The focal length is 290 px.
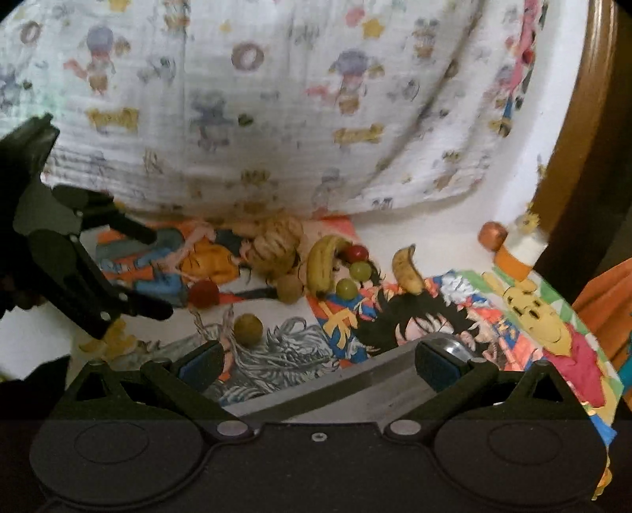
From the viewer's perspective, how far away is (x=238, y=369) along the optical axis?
23.8cm

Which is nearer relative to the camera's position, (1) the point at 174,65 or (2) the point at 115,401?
(2) the point at 115,401

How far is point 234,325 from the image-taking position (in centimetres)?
25.8

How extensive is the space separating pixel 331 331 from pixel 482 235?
1.470ft

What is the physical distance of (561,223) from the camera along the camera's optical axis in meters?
0.463

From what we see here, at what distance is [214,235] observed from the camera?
0.373 m

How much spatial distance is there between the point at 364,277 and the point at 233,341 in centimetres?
18.5

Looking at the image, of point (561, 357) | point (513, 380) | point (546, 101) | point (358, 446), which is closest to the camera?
point (358, 446)

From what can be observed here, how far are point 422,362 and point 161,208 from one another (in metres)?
0.357

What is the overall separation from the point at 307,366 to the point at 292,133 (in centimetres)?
26.1

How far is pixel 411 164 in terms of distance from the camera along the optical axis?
419 mm

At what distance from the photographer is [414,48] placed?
281 millimetres

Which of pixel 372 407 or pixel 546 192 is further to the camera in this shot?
pixel 546 192

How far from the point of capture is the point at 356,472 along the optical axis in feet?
0.141

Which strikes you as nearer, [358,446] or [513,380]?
[358,446]

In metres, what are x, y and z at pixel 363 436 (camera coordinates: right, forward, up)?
(0.009, 0.053, -0.033)

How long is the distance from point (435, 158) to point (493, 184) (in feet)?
0.728

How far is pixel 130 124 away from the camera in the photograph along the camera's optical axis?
10.04 inches

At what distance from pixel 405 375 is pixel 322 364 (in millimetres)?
85

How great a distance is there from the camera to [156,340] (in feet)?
0.755

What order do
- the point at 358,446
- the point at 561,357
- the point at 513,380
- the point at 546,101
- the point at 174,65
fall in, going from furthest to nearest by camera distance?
the point at 546,101, the point at 561,357, the point at 174,65, the point at 513,380, the point at 358,446

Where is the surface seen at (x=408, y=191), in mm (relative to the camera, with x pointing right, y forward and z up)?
(141, 440, 127)

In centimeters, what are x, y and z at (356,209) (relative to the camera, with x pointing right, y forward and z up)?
(5.6, 43.9, 9.5)
